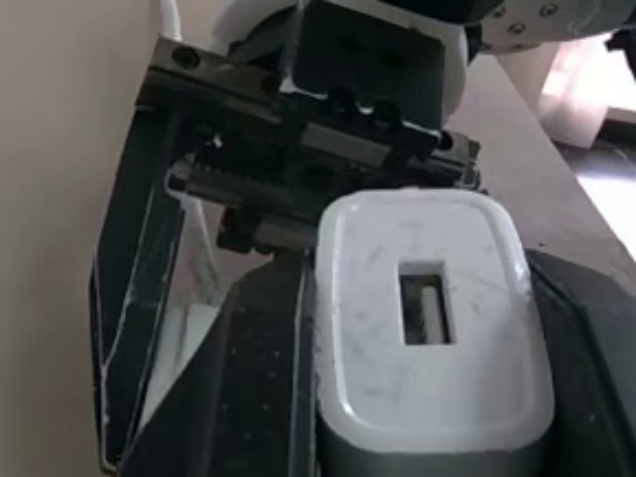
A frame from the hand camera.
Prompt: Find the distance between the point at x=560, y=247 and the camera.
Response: 30.9cm

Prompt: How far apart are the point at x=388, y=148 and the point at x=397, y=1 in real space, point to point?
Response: 2.9cm

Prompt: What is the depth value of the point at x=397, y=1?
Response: 16.5cm

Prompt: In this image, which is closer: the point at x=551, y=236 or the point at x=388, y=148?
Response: the point at x=388, y=148

